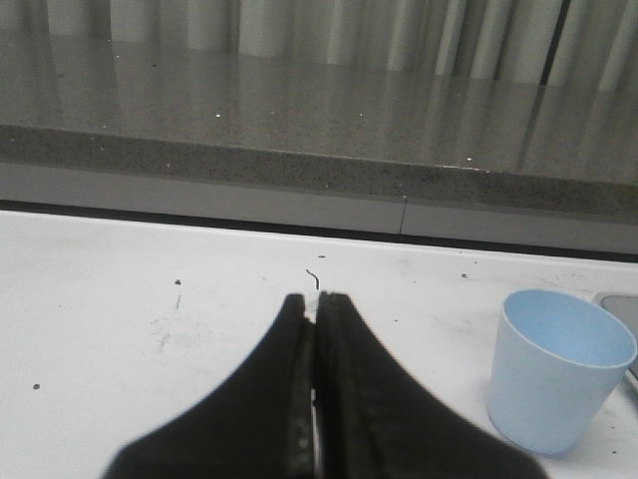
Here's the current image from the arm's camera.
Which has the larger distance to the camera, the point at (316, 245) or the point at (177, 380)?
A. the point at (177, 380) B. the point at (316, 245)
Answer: B. the point at (316, 245)
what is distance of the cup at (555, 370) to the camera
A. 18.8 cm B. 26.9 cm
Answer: B. 26.9 cm
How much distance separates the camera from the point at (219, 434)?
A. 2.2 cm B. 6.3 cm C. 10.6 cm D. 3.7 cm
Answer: B. 6.3 cm
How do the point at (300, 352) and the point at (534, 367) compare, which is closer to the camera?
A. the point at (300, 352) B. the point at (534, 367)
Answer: A. the point at (300, 352)
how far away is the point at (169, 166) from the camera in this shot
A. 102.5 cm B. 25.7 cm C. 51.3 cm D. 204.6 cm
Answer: C. 51.3 cm
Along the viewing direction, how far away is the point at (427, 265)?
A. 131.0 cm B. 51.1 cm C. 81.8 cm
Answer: B. 51.1 cm
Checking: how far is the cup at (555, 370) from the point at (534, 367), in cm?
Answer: 1.1 cm
